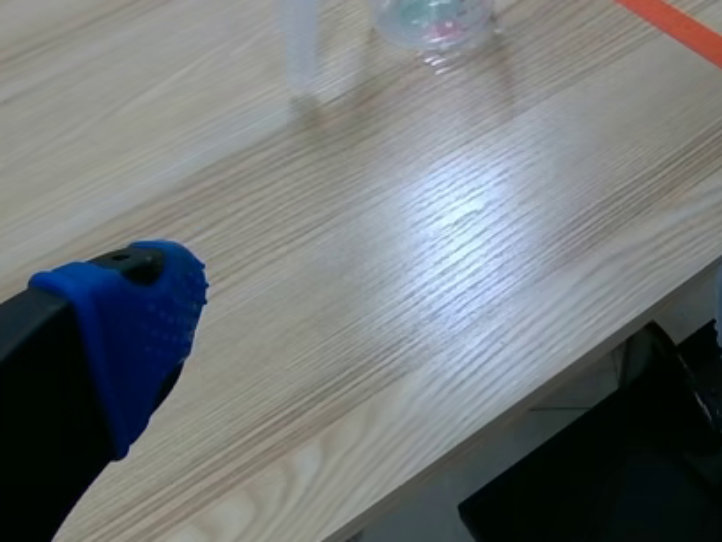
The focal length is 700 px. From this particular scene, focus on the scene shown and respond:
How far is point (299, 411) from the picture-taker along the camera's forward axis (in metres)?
0.29

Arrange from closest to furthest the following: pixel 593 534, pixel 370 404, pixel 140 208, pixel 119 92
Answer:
pixel 370 404
pixel 140 208
pixel 119 92
pixel 593 534

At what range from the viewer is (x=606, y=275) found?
0.30 meters

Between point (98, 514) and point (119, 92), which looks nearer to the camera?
point (98, 514)

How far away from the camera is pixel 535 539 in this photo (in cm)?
47.0

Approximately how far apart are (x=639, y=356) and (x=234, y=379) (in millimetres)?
339

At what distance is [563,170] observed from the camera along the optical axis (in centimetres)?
33.2

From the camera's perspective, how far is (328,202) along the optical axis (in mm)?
348

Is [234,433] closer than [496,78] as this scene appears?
Yes

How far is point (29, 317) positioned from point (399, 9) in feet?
1.09

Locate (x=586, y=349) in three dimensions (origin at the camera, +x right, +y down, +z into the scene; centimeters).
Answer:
(9.3, 3.2, 28.1)

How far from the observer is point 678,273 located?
29.2 cm

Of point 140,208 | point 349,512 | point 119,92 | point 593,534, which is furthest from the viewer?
point 593,534

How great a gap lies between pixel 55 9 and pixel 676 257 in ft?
1.43

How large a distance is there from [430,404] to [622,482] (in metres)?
0.26

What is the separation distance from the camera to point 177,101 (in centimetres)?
41.1

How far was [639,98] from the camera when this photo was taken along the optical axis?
1.145ft

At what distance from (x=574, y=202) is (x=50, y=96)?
322mm

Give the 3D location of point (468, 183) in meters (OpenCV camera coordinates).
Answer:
(0.053, -0.043, 0.339)

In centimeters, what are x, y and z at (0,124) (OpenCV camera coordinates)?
(-21.6, -8.8, 42.7)

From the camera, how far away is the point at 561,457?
1.611 feet

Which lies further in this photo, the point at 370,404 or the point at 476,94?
the point at 476,94

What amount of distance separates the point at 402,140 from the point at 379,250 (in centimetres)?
7.0
